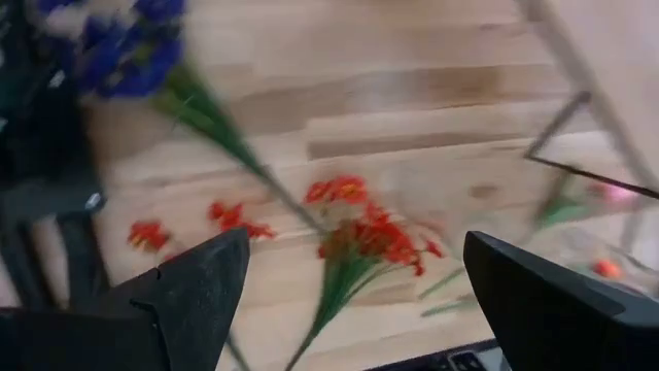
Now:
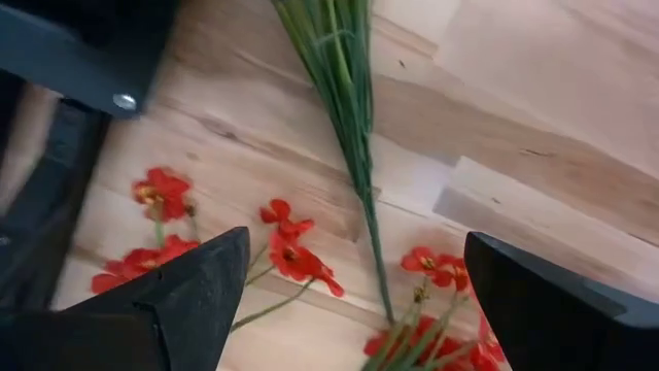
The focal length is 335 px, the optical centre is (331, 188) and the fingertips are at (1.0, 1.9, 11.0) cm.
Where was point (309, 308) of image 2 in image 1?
[272, 252]
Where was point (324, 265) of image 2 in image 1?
[261, 224]
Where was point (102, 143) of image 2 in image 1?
[94, 229]
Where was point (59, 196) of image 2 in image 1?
[90, 273]
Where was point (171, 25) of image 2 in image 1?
[86, 141]
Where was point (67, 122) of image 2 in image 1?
[68, 229]
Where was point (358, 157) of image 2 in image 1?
[247, 154]
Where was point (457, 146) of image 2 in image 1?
[301, 115]
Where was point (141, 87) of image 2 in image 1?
[95, 186]
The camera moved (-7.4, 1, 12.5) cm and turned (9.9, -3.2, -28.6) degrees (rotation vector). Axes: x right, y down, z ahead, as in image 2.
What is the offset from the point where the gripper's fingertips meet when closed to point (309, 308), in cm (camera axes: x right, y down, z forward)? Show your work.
Same point in image 1: (272, 252)
Lens distortion: small
With the camera's turn undone = (272, 252) rotated by (-9.9, 3.2, 28.6) degrees = (250, 278)
Parallax in x = 250 - 309 = -59 px
Pixels from centre = 250 - 331 = -81 px
Depth = (focal length * move right - pixels from centre * move ahead) / parallax = (335 * (-7.4) - (-81) * 12.5) / (-59) = (-2479 - (-1012.5)) / (-59) = -1466.5 / (-59) = 24.9 cm
Right of the camera = (x - centre x) * depth / focal length = (309 - 331) * 24.9 / 335 = -1.6 cm
Down from the camera = (y - centre y) * depth / focal length = (308 - 188) * 24.9 / 335 = 8.9 cm
Offset = (right, down, depth) - fingertips = (-1.6, 8.9, 24.9) - (1.0, 1.9, 11.0) = (-2.6, 7.0, 13.9) cm
Between the fingers? no
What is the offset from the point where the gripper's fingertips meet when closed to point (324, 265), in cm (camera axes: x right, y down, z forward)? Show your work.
Same point in image 1: (261, 224)
Lens distortion: small
With the camera's turn undone = (261, 224) rotated by (-9.9, 3.2, 28.6) degrees = (255, 247)
Parallax in x = 255 - 324 = -69 px
Pixels from centre = 255 - 331 = -76 px
Depth = (focal length * move right - pixels from centre * move ahead) / parallax = (335 * (-7.4) - (-76) * 12.5) / (-69) = (-2479 - (-950)) / (-69) = -1529 / (-69) = 22.2 cm
Right of the camera = (x - centre x) * depth / focal length = (324 - 331) * 22.2 / 335 = -0.5 cm
Down from the camera = (y - centre y) * depth / focal length = (265 - 188) * 22.2 / 335 = 5.1 cm
Offset = (right, down, depth) - fingertips = (-0.5, 5.1, 22.2) - (1.0, 1.9, 11.0) = (-1.5, 3.2, 11.2) cm
Between the fingers? no
